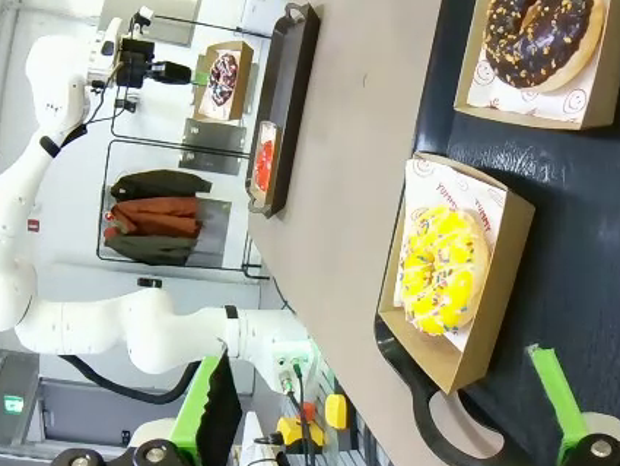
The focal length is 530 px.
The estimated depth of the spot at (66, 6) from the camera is 370.3 centimeters.
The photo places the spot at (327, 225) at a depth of 71.3 centimeters.
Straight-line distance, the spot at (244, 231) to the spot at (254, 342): 348.0 centimeters.
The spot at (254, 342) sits 109.2 centimeters from the camera.
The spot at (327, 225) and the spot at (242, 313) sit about 47.3 centimeters from each other.
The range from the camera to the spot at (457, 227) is 35.6 centimeters.
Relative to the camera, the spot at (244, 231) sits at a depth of 453.5 centimeters.
